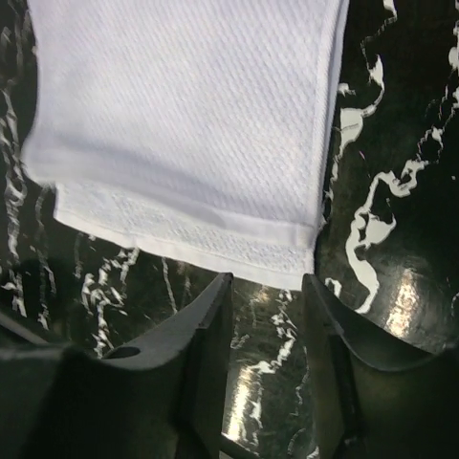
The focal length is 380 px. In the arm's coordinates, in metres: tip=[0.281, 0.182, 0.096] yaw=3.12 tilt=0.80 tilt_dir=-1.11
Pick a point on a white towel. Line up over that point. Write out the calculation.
White towel: pixel (179, 138)
Going straight down, the gripper lands at: (331, 241)
Gap right in the picture ≈ -0.108 m
Gap up in the picture ≈ 0.066 m
Picture right, in the arm's axes = (cos(yaw), sin(yaw)) = (cos(3.12), sin(3.12)) = (-1.000, 0.022)
Picture up, in the arm's axes = (-sin(yaw), cos(yaw)) = (-0.022, -1.000)
Move = gap right * picture right + gap up * picture up = -0.108 * (-1.000, 0.022) + 0.066 * (-0.022, -1.000) = (0.107, -0.068) m
Goal = tip + move = (0.281, 0.182) + (0.107, -0.068) = (0.388, 0.114) m
Length of the move = sqrt(0.107^2 + (-0.068)^2) = 0.127 m
Lined up already (within 0.02 m)? 0.127 >= 0.02, so no
